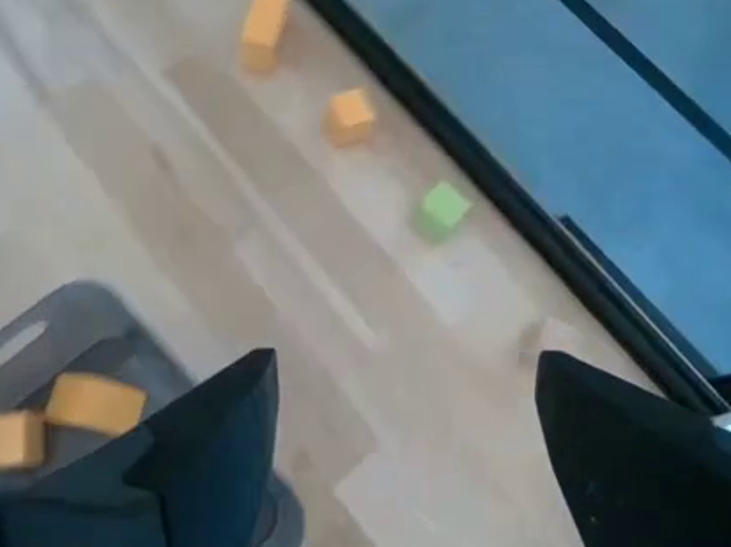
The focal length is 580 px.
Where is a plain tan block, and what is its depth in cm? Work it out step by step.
Location: (351, 115)
Opposite edges: (338, 96), (358, 141)
Size in pixels = √((358 - 338)² + (141 - 96)²) = 49 px
True size ≈ 3.9 cm
Depth = focal length × true size / size in pixels = 580 × 3.9 / 49 = 46.2 cm
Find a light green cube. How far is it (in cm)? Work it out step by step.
Location: (445, 208)
Opposite edges: (421, 231), (459, 193)
Size in pixels = √((459 - 421)² + (231 - 193)²) = 54 px
True size ≈ 4.0 cm
Depth = focal length × true size / size in pixels = 580 × 4.0 / 54 = 43.0 cm
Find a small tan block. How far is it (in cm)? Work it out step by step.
Location: (94, 402)
Opposite edges: (52, 395), (141, 412)
Size in pixels = √((141 - 52)² + (412 - 395)²) = 91 px
True size ≈ 5.5 cm
Depth = focal length × true size / size in pixels = 580 × 5.5 / 91 = 35.1 cm
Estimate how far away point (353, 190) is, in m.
0.463
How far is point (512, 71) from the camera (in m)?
1.609
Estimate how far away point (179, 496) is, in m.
0.064
